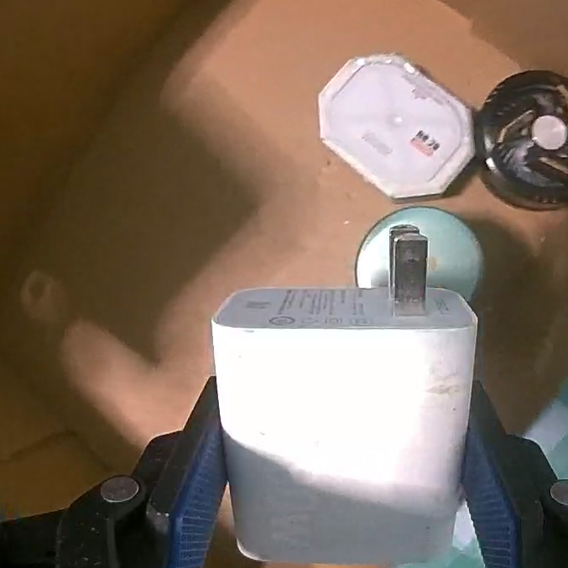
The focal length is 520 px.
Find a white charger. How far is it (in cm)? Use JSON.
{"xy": [343, 388], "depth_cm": 9.4}
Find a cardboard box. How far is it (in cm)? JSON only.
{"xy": [105, 157], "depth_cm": 24.6}
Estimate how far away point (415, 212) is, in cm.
16.9
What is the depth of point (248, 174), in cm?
23.9
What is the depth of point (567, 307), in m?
0.15
